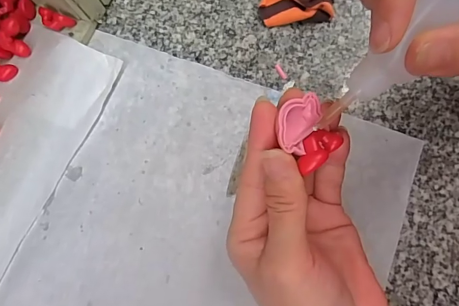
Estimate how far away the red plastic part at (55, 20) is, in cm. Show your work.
Opposite edges: (38, 9), (75, 25)
Real size ≈ 3.5 cm
Apparent size = √((75 - 38)² + (25 - 9)²) = 40 px
Focal length ≈ 380 px
Depth = focal length · real size / apparent size = 380 · 3.5 / 40 = 33.2 cm
